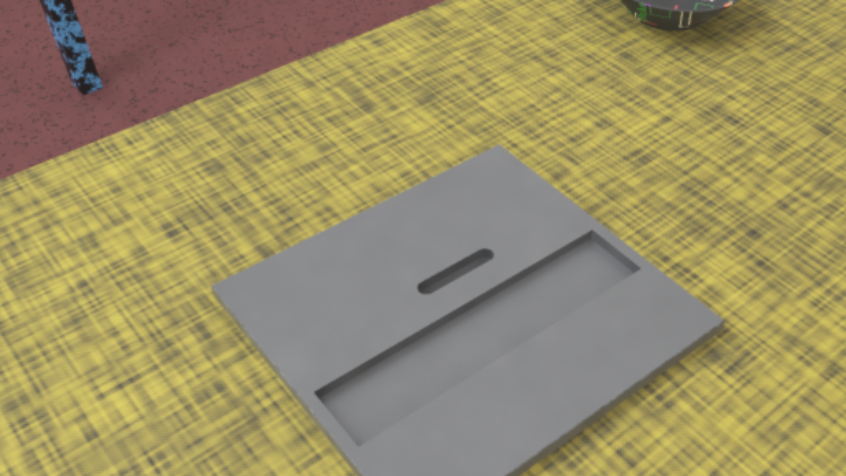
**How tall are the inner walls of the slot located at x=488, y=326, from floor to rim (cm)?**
0.6

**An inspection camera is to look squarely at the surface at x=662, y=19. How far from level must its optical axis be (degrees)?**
41

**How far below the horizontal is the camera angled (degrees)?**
44

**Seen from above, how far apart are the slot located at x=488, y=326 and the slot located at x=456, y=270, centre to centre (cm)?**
3.9

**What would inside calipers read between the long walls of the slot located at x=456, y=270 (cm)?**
0.9

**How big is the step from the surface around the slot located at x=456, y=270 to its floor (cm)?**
0.6

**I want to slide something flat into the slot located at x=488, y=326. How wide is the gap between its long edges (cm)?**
3.6

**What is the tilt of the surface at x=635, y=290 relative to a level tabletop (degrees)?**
0

